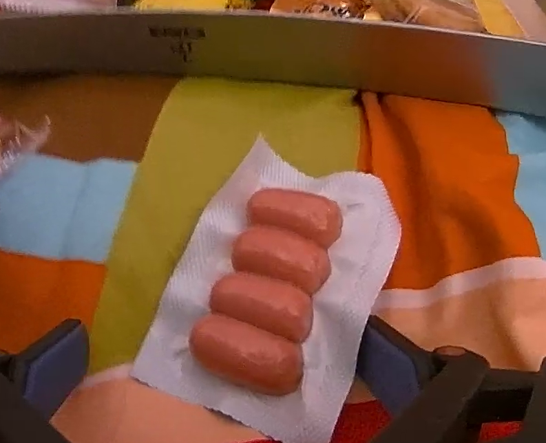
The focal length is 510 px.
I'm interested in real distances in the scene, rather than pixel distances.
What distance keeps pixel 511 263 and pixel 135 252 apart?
0.122 metres

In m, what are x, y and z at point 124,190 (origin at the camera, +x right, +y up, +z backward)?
(-0.053, 0.011, -0.177)

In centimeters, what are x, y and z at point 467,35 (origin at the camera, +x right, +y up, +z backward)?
(7.8, 7.2, -18.1)

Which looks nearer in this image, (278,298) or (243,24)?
(278,298)

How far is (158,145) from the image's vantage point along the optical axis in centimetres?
18.7

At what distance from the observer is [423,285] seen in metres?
0.159

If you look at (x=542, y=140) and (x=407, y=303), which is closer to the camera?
(x=407, y=303)

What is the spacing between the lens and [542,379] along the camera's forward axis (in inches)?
3.21

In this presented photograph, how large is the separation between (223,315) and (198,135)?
0.074 meters

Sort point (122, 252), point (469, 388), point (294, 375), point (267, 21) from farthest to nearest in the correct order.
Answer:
point (267, 21) > point (122, 252) > point (294, 375) > point (469, 388)

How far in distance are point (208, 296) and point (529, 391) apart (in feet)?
0.328

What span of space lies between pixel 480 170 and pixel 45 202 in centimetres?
15.8

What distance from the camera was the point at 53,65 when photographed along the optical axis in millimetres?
217

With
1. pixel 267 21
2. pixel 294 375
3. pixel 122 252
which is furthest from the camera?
pixel 267 21

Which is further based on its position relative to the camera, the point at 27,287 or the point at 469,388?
the point at 27,287

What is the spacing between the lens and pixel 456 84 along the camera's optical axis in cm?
19.9

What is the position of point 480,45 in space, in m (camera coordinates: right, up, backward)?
(0.084, 0.069, -0.184)

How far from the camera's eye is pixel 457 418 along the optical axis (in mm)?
73

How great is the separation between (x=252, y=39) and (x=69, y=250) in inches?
4.26

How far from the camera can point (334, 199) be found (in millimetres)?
165

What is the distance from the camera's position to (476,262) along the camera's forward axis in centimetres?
15.4

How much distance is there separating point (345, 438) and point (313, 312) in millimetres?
38

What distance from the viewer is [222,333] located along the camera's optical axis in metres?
0.145
